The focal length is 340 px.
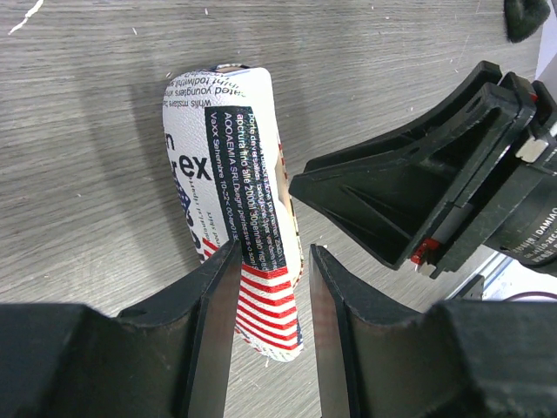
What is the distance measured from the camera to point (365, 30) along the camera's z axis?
27.3cm

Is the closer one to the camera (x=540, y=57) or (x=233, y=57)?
(x=233, y=57)

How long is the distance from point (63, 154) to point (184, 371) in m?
0.140

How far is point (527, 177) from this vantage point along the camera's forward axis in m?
0.135

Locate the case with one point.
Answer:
(235,157)

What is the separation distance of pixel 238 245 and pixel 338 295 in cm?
6.4

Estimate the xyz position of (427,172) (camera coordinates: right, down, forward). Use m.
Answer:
(0.072, -0.018, 0.163)

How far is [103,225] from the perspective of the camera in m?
0.177

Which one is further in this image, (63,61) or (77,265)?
(77,265)

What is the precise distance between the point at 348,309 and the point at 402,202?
4.63 inches

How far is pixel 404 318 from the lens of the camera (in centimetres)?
6.9

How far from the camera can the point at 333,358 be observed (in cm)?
8.3

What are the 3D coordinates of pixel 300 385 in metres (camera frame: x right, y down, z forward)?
(0.021, 0.165, 0.319)

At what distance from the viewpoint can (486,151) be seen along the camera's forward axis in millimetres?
137

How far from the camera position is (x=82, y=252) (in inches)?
6.82

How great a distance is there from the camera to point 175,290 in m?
0.090

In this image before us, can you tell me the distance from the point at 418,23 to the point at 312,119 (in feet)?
0.530

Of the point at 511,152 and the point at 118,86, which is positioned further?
the point at 118,86
